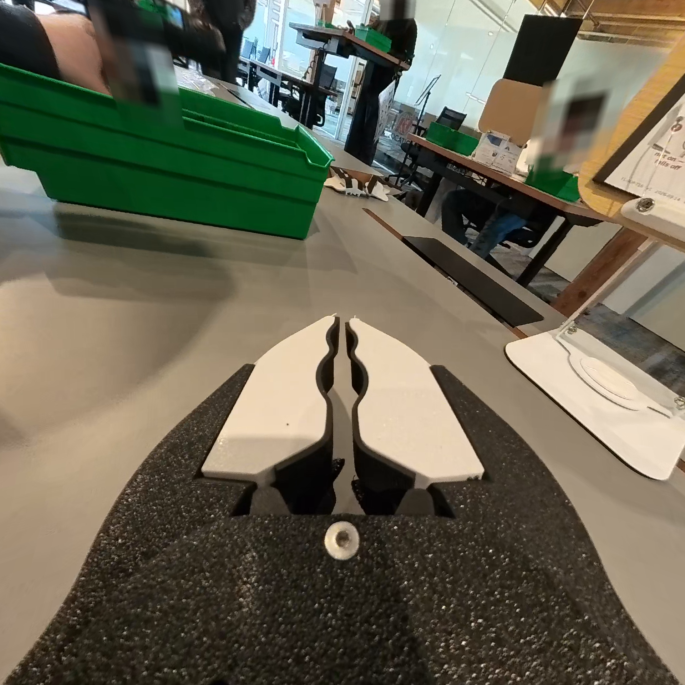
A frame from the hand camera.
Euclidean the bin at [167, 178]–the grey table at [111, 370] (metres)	0.225
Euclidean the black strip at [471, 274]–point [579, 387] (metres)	0.242
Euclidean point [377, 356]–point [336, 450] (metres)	0.105
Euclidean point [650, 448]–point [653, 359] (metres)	2.914
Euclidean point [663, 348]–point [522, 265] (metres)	1.387
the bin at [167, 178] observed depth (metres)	0.296
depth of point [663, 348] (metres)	2.502
